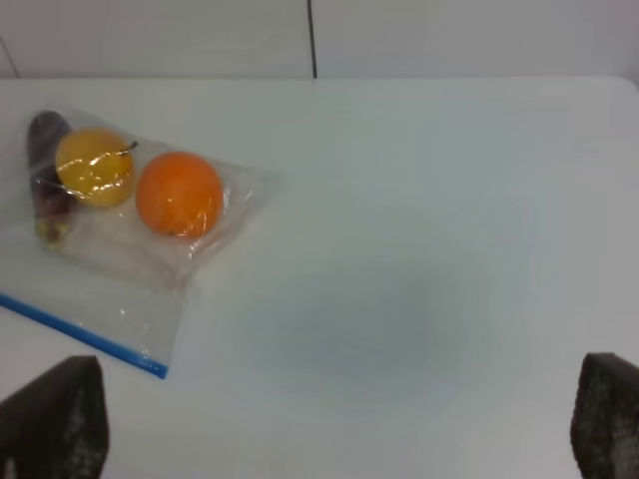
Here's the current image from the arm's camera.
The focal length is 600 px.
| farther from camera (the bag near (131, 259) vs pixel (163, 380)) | bag near (131, 259) |
